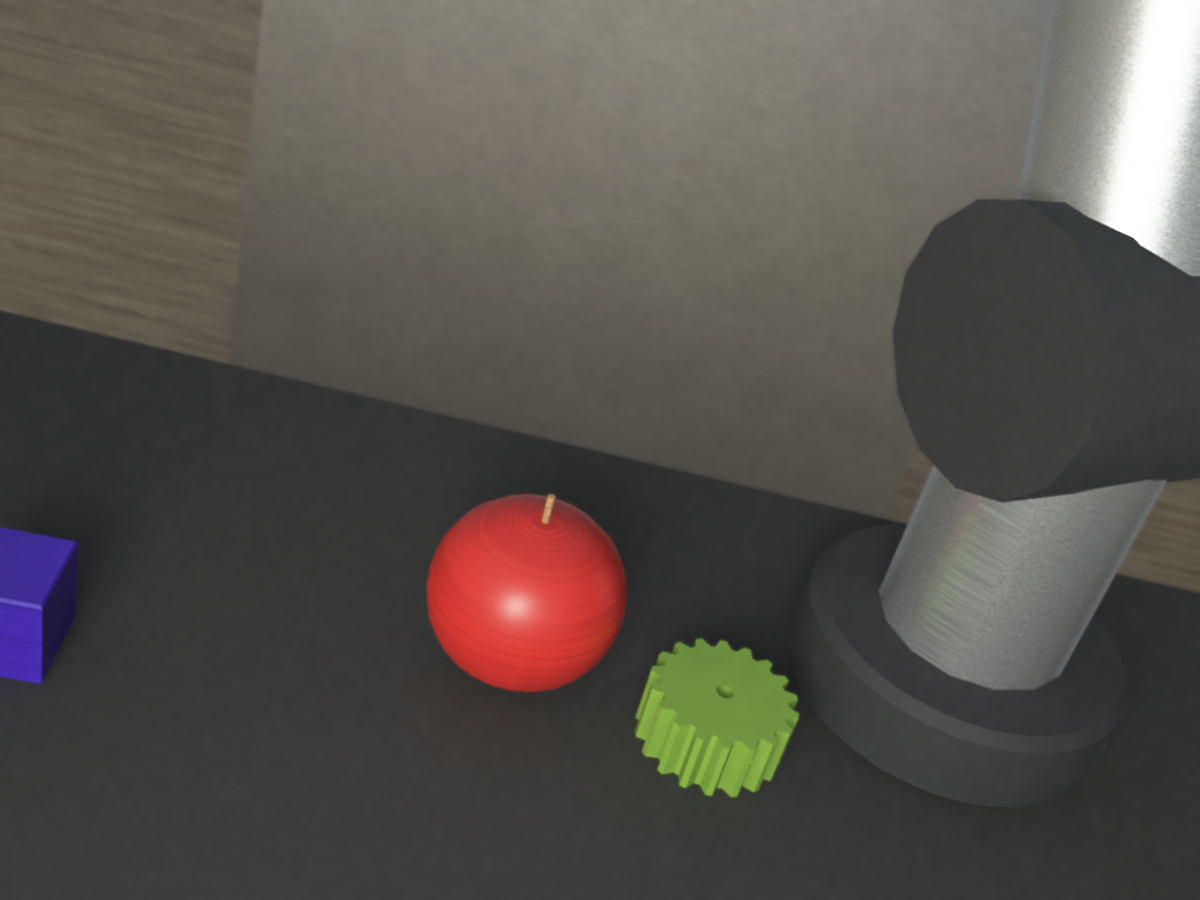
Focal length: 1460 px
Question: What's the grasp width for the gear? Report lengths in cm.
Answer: About 5.0cm.

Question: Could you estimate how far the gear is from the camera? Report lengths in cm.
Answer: About 47.8cm.

